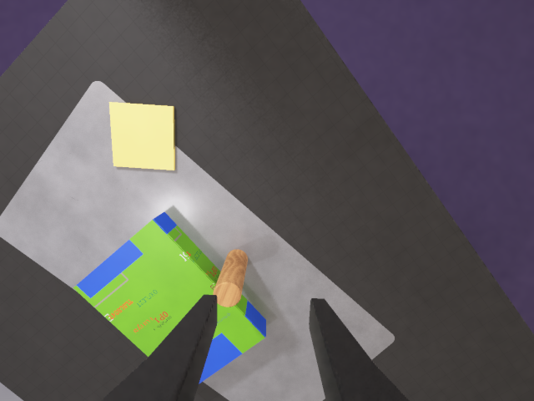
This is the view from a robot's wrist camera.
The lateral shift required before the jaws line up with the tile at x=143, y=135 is 14.4 cm to the left.
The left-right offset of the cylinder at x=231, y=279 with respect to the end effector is 3.5 cm to the left.
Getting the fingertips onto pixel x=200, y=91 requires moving 7.5 cm to the left, 14.4 cm up and 19.2 cm forward.
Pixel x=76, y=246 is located 32.3 cm from the end effector's fingertips.
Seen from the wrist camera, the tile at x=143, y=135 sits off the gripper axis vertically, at 9.5 cm up.
